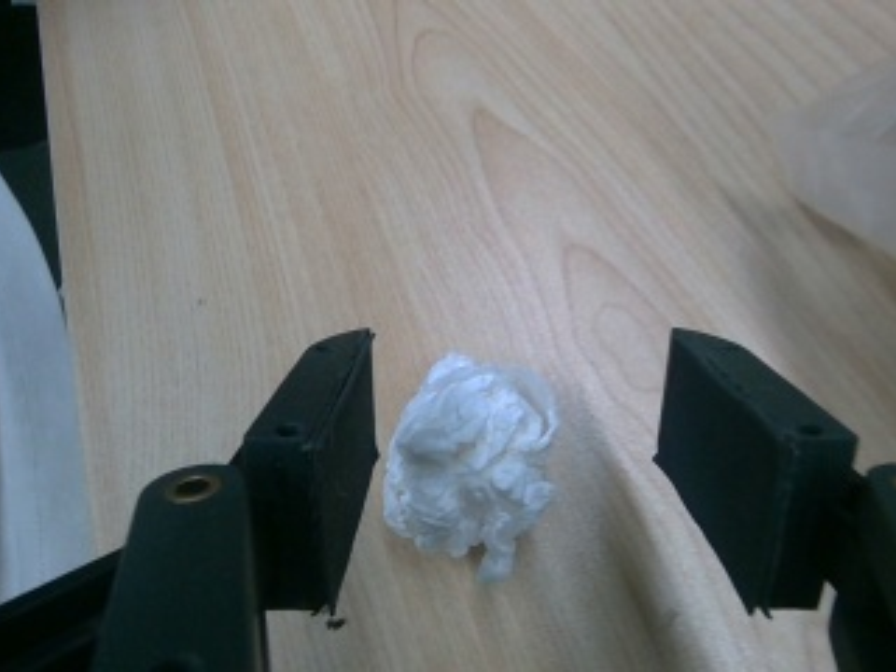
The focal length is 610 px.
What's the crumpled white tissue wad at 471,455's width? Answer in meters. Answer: 0.034 meters
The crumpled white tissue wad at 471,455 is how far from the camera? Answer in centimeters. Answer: 12.2 centimeters
